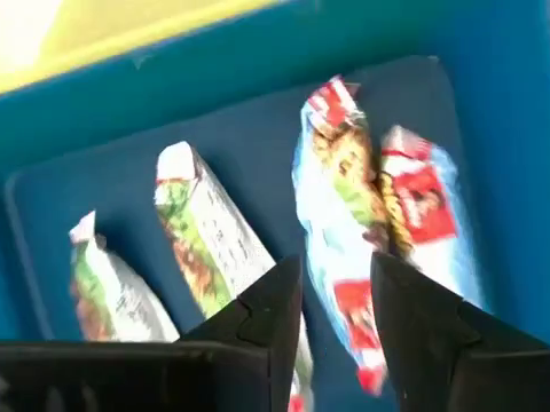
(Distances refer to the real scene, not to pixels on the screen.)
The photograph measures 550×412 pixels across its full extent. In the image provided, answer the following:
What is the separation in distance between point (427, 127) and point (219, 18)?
0.102m

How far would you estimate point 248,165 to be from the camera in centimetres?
18.0

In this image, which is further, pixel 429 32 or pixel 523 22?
pixel 429 32

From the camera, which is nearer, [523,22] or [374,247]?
[523,22]

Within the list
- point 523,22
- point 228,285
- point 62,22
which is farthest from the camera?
point 62,22

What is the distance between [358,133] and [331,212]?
32 mm

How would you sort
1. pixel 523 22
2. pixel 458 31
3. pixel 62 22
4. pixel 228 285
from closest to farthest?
1. pixel 523 22
2. pixel 458 31
3. pixel 228 285
4. pixel 62 22

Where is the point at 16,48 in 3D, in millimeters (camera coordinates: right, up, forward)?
(-137, 83, 202)

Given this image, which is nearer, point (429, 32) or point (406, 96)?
point (429, 32)

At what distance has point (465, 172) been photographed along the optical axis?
0.161 metres

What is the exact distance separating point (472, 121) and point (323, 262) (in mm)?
85

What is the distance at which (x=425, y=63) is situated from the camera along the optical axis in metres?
0.163

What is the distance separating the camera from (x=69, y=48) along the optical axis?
19.6cm

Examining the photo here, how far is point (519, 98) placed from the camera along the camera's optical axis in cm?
11.5

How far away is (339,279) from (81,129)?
0.134m

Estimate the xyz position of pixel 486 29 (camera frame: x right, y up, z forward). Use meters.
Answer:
(0.072, 0.060, 0.122)

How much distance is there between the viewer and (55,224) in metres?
0.204

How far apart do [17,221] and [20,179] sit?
0.024 meters

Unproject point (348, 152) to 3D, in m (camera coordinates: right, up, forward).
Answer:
(0.028, 0.020, 0.141)

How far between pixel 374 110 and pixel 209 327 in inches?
5.30

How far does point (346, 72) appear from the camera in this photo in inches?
6.66

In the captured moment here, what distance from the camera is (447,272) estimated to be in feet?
0.467

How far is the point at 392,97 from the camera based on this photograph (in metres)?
0.167
